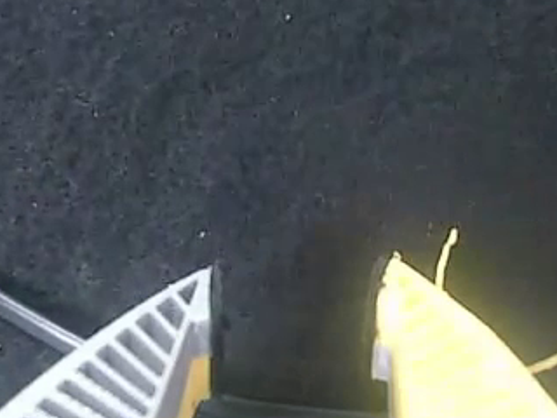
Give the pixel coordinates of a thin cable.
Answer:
(2,298)

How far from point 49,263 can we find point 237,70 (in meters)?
0.052

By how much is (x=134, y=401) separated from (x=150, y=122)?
6.8cm

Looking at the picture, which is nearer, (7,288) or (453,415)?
(453,415)

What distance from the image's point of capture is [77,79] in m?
0.155

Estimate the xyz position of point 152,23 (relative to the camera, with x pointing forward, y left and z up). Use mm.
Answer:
(157, 25, 37)

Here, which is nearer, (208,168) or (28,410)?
(28,410)

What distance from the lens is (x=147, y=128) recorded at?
0.154 m

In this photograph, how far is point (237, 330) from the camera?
0.151 m

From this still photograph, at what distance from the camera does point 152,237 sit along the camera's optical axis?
0.152 m

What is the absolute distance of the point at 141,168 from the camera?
15.3 cm

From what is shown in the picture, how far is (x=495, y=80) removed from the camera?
159mm

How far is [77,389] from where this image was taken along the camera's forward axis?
0.101m

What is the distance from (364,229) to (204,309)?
0.152 feet

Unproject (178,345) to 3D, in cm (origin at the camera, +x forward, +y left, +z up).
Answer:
(11.0, 1.4, -1.9)

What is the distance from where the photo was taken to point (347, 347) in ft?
0.497
